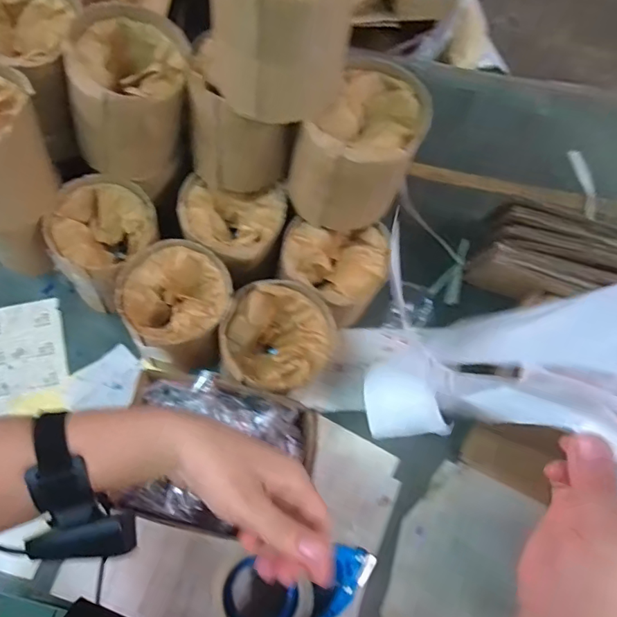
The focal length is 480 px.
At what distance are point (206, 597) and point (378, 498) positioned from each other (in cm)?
22.1

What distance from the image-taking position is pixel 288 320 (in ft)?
1.804

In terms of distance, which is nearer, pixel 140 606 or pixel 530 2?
pixel 140 606

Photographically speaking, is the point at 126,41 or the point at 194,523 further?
the point at 126,41

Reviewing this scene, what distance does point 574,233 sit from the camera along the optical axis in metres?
0.596

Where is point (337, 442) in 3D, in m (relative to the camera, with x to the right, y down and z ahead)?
(0.032, 0.161, 0.563)

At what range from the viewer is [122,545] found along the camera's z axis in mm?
293

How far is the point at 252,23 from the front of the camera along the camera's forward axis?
0.403 metres

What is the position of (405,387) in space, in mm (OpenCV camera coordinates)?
(104, 92, 550)

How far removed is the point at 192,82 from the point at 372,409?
15.05 inches

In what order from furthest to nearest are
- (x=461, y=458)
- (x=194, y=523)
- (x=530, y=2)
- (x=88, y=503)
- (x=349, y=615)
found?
(x=530, y=2)
(x=461, y=458)
(x=349, y=615)
(x=194, y=523)
(x=88, y=503)

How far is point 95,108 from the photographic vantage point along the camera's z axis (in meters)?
0.466

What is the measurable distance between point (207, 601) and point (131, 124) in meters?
0.503

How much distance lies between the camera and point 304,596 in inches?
17.74

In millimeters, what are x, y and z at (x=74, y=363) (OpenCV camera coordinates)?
(-296, 71, 572)

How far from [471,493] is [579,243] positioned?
295 mm

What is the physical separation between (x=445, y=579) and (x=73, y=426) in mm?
446

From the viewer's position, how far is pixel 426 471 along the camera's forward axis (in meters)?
0.572

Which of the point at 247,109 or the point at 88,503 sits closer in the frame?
the point at 88,503

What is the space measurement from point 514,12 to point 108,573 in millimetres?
2411

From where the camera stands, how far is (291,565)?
1.020 ft

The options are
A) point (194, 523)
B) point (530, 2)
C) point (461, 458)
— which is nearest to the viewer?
point (194, 523)

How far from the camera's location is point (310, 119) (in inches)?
19.02
